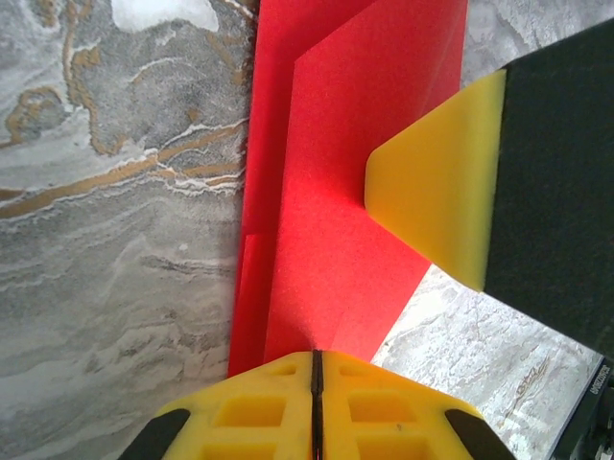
Compare pixel (43, 331) with pixel (258, 165): which one is closer to the camera? Answer in a sentence.
Of pixel (43, 331) and pixel (258, 165), nearest the camera position is pixel (43, 331).
Let me know the depth of pixel (274, 364). Use cm. Tell me briefly.
In camera coordinates, pixel (274, 364) has a depth of 8.1 cm.
distance from camera to pixel (191, 252) in cm? Tell me briefly.
The z-distance from the camera to pixel (191, 252) is 8.3 cm.
Tell me the distance from the camera to pixel (241, 179). Use cm. Tell me briefly.
The range from the camera to pixel (241, 179) is 8.9 cm.
Find the depth of pixel (393, 109). Use cm. Answer in a sentence.
In this image, the depth of pixel (393, 109) is roughly 11.6 cm.
